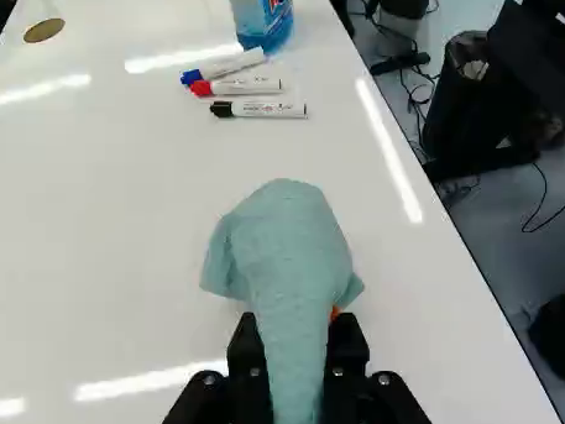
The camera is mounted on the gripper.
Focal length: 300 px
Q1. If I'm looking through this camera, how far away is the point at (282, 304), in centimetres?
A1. 13.4cm

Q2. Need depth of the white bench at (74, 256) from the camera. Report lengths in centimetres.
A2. 30.0cm

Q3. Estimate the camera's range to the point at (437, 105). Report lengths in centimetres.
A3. 118.4cm

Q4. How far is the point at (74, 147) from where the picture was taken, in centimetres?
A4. 39.3cm

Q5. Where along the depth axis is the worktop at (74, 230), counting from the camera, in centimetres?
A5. 31.9cm

